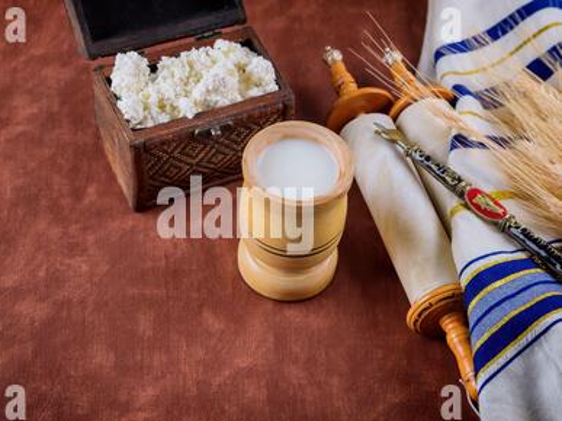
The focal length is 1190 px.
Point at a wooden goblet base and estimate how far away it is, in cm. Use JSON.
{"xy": [285, 278], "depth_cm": 91.1}
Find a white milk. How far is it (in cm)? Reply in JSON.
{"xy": [298, 167], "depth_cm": 86.4}
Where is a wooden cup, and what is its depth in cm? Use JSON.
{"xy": [275, 209], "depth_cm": 83.7}
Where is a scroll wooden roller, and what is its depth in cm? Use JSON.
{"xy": [437, 299], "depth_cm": 87.5}
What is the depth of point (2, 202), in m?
0.983
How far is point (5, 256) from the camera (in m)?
0.950
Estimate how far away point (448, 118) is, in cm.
92.1
